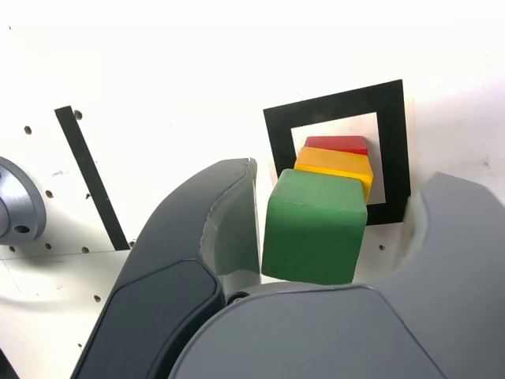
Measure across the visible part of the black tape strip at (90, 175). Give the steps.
Physical span ≈ 14.8 cm
Edge pixels: (62, 108), (122, 249)
Apparent span = √((122 - 62)² + (249 - 108)²) = 153 px
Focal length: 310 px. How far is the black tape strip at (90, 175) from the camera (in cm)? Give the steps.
Depth = focal length · physical span / apparent span = 310 · 14.8 / 153 = 30.0 cm
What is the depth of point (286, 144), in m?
0.240
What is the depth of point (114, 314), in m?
0.066
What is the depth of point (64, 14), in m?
0.245
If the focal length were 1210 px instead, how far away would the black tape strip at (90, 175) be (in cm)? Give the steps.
Depth = focal length · physical span / apparent span = 1210 · 14.8 / 153 = 117.0 cm
